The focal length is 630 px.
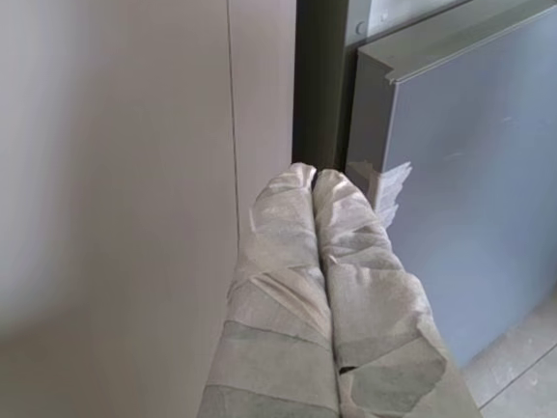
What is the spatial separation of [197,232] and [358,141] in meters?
0.168

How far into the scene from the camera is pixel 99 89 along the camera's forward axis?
430 mm

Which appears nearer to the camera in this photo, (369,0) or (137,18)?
(137,18)

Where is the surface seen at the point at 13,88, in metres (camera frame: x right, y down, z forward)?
(-0.166, -0.075, 0.388)

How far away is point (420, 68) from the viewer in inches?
20.59

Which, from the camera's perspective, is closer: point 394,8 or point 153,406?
point 394,8

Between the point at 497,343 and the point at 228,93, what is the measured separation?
0.907 metres

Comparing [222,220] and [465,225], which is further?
[465,225]

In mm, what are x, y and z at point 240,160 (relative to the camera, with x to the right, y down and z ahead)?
(-37, -43, 568)

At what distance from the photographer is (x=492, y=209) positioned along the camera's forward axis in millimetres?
788

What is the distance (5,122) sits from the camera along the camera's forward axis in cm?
39.8

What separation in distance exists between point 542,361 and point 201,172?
90.9 cm

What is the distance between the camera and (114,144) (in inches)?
18.35

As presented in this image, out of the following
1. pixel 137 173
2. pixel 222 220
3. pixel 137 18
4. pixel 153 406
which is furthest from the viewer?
pixel 153 406

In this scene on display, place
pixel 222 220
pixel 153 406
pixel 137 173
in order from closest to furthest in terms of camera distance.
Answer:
pixel 137 173 → pixel 222 220 → pixel 153 406

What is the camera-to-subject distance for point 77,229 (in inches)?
19.42

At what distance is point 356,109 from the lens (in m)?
0.562

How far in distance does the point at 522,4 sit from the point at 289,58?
0.777ft

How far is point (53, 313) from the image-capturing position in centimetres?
53.3

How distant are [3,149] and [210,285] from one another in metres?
0.292

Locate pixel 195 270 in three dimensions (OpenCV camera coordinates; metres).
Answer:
(-0.085, 0.060, 0.621)

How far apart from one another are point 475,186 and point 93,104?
446 mm

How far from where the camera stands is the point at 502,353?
1201 millimetres
